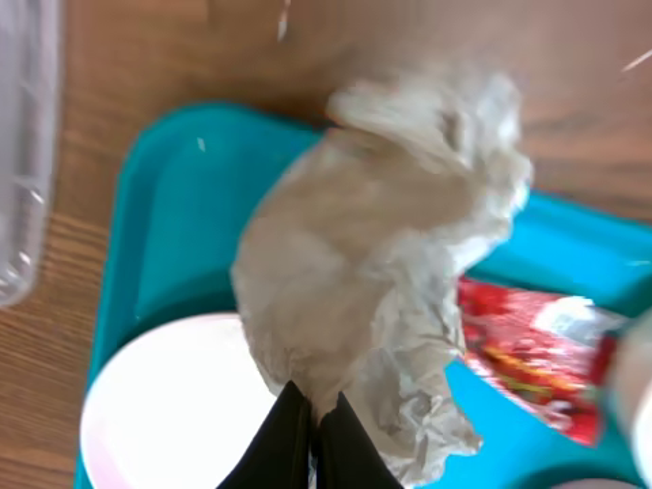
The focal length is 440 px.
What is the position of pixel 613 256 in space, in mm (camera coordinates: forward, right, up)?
(230, 148, -6)

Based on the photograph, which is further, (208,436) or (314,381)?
(208,436)

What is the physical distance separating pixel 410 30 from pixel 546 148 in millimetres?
88

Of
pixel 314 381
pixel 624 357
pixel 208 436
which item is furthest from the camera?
pixel 208 436

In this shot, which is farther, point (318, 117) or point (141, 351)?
point (141, 351)

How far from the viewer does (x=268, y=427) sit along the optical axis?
7.1 cm

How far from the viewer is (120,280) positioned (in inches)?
8.93

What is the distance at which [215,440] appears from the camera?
265mm

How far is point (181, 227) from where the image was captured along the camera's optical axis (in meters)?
0.230

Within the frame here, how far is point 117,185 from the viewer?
8.97 inches

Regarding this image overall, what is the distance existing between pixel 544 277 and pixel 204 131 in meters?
0.190

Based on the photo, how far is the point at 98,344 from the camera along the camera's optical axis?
23.3 cm

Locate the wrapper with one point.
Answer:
[381,258]

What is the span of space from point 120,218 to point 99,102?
60mm

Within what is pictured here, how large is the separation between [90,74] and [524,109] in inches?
8.37

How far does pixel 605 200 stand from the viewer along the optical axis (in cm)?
22.5

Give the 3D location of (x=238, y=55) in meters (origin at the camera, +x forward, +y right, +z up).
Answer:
(0.209, -0.042, 0.090)

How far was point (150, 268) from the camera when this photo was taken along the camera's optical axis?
23.7 centimetres
